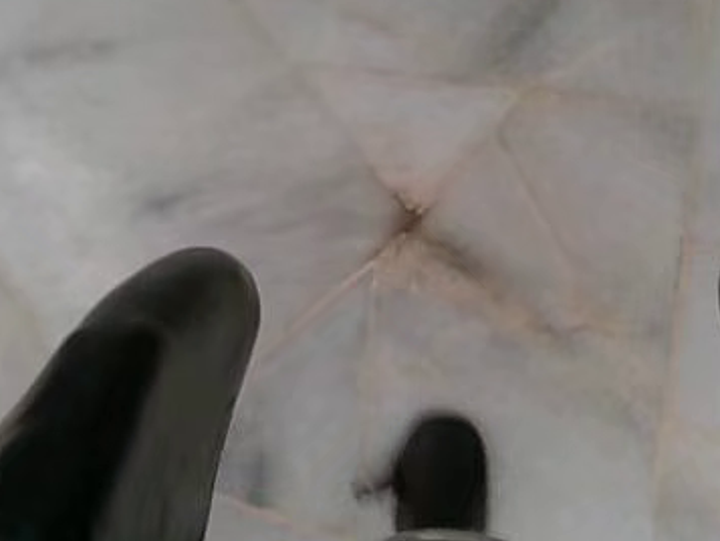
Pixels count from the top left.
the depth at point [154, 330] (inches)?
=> 2.9 inches
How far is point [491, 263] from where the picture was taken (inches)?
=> 25.9 inches
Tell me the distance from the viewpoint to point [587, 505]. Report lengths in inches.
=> 25.0 inches
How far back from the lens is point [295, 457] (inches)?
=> 26.1 inches
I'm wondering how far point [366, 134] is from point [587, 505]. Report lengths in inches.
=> 13.6 inches
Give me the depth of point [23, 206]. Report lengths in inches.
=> 28.6 inches
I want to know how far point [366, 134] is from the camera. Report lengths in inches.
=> 26.8 inches
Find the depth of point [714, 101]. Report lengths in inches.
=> 25.5 inches
